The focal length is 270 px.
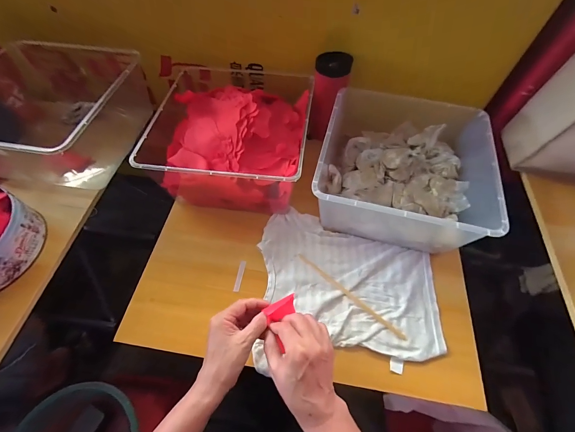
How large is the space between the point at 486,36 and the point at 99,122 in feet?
3.099

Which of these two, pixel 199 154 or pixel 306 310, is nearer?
pixel 306 310

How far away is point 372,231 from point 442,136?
0.914ft

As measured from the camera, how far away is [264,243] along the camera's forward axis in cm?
53.1

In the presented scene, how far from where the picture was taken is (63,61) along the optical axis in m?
0.753

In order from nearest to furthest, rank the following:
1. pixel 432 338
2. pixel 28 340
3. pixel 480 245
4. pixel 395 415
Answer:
pixel 432 338 → pixel 28 340 → pixel 395 415 → pixel 480 245

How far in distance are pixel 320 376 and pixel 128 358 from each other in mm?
833

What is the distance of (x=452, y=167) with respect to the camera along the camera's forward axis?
56.7 cm

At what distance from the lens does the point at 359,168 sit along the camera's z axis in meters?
0.586

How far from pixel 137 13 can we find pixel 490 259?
143.6 centimetres

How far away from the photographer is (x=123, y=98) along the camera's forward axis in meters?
0.684

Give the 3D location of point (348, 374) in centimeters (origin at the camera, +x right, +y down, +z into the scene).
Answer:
(9.5, 24.5, 42.2)

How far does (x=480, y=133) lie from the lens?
533mm

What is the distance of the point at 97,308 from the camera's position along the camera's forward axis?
91.4 cm

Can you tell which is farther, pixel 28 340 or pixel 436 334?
pixel 28 340

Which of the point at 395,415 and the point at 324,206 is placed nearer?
the point at 324,206

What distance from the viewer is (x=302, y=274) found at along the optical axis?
508mm

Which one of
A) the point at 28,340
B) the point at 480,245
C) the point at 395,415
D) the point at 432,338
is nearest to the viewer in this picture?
the point at 432,338

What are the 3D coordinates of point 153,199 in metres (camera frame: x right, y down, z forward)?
(-0.510, -0.064, 1.038)

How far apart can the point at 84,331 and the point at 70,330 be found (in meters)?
0.055

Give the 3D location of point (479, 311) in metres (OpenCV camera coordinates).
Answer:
(0.738, 0.368, 1.046)

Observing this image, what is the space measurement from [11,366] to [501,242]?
4.593 ft

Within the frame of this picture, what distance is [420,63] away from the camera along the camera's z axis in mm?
774
